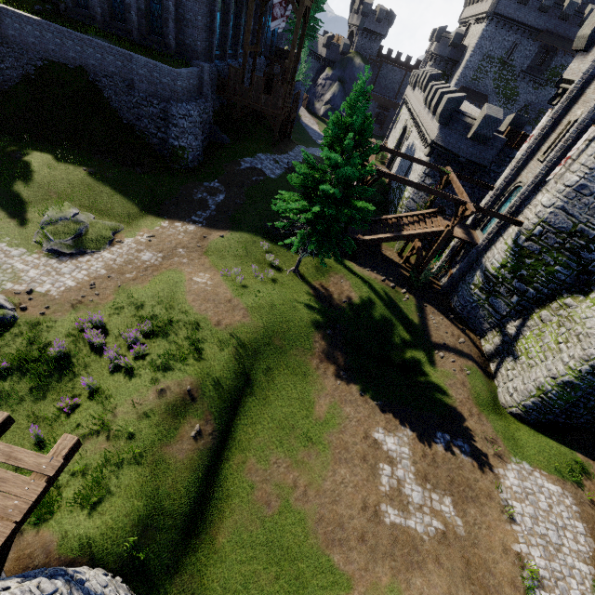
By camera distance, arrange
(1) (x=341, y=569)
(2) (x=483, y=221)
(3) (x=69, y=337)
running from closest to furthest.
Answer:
(1) (x=341, y=569) < (3) (x=69, y=337) < (2) (x=483, y=221)

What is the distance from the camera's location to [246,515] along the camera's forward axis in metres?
10.5

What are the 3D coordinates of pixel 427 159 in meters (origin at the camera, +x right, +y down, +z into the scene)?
(11.67, -12.43, 26.78)

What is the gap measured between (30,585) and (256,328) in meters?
11.6

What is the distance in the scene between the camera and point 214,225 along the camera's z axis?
21172 mm

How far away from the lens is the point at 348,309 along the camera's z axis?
728 inches

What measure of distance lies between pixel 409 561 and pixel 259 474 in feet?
19.6

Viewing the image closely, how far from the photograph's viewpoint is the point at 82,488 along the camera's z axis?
8797 millimetres

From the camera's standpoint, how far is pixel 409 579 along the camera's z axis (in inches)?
394

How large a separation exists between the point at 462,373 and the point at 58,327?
68.8ft

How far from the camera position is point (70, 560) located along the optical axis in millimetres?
7527

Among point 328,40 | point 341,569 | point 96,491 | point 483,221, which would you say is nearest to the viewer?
point 96,491

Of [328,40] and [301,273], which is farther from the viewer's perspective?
[328,40]

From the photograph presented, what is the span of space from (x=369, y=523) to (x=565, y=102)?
2401cm

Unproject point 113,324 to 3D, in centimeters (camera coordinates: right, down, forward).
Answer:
(-867, 130, 1405)

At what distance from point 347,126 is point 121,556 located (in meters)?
17.5

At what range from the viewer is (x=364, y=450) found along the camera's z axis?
43.0 ft

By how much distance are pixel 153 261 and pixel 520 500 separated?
21861 mm

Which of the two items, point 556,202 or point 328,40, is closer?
point 556,202

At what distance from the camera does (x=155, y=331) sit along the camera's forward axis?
13.9 meters

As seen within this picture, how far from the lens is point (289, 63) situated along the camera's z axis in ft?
80.5

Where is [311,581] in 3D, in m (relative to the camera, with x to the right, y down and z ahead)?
(0.47, 9.27, 9.71)

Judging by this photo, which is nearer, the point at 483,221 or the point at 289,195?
the point at 289,195
